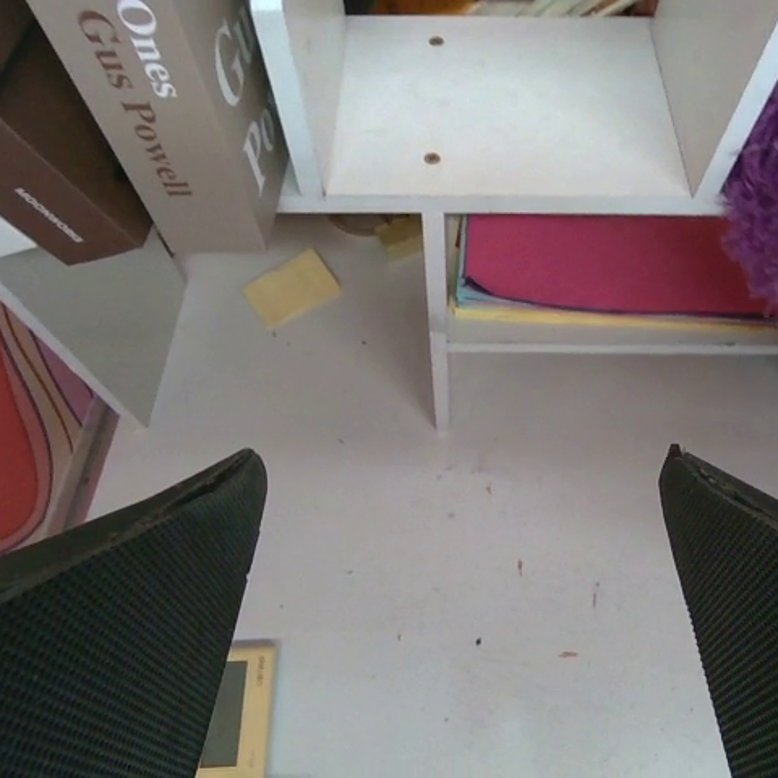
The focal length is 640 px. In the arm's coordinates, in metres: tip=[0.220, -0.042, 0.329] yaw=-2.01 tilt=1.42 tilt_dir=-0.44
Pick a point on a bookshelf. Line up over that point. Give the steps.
Bookshelf: at (438, 117)
Where the gripper would land: (460, 665)
Error right in the image ≈ -0.013 m
Error up in the image ≈ 0.225 m
Image right, in the arm's axes = (cos(yaw), sin(yaw)) = (cos(-2.01), sin(-2.01)) = (-0.425, -0.905)
Image up, in the arm's axes = (-sin(yaw), cos(yaw)) = (0.905, -0.425)
Move = error right · image right + error up · image up = -0.013 · (-0.425, -0.905) + 0.225 · (0.905, -0.425) = (0.209, -0.084) m
New position = tip + move = (0.220, -0.042) + (0.209, -0.084) = (0.429, -0.126) m
Distance to move = √(0.209² + (-0.084)²) = 0.225 m
Lined up to begin with (within 0.02 m)? 0.225 ≥ 0.02, so no
